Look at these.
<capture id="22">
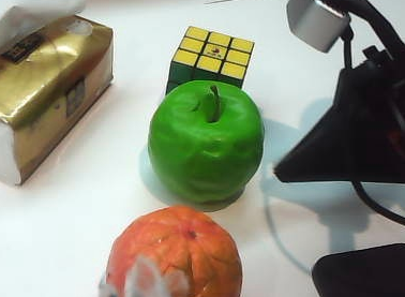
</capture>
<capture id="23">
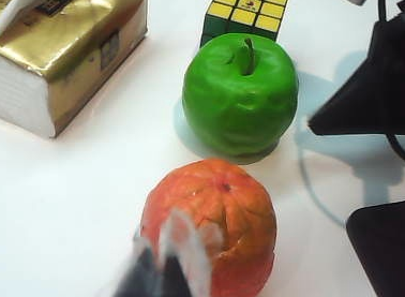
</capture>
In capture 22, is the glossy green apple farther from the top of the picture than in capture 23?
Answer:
Yes.
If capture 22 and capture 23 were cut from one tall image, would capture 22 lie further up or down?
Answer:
Up.
